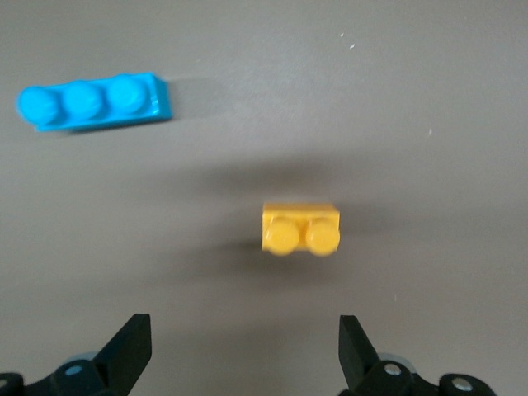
[request] In terms of the image's left and right, which way does the yellow block at (300, 228) go to reach the blue brick at (91, 100)?
[reply] left
[request] Which way in the image, up or down, should the robot move the yellow block at (300, 228) to put it at the blue brick at (91, 100)?
[reply] up
[request] Does a forward translation of 1.6 inches carry the gripper's fingertips past the point level with the yellow block at (300, 228)?
[reply] no
